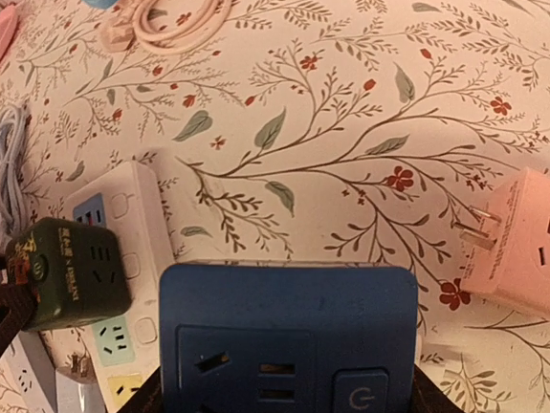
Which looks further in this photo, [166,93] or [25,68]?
[25,68]

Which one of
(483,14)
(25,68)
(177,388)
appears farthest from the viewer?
(25,68)

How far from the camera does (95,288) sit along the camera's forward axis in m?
0.157

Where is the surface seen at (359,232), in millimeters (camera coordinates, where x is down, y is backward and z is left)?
(15, -186, -49)

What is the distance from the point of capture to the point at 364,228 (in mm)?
185

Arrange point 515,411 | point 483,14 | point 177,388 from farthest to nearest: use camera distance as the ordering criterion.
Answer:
point 483,14, point 515,411, point 177,388

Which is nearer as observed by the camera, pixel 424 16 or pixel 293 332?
pixel 293 332

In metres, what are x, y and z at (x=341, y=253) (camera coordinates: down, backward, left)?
(0.028, -0.186, -0.039)

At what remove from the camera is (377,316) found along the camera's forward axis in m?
0.065

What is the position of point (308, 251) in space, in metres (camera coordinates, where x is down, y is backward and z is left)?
(0.027, -0.192, -0.020)

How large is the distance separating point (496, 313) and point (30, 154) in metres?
0.451

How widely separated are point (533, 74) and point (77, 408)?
0.419 metres

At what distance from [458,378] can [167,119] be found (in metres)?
0.271

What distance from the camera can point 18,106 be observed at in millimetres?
334

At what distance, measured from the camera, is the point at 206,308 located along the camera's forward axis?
0.066 meters

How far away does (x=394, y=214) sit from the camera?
7.15 inches

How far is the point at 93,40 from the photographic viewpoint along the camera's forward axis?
0.307m

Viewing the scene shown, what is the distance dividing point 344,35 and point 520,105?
13.6cm

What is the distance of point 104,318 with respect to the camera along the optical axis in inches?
6.89

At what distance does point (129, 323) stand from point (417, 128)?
8.58 inches

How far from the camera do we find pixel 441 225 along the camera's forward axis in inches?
6.79

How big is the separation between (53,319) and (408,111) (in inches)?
9.40

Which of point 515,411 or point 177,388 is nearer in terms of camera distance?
point 177,388
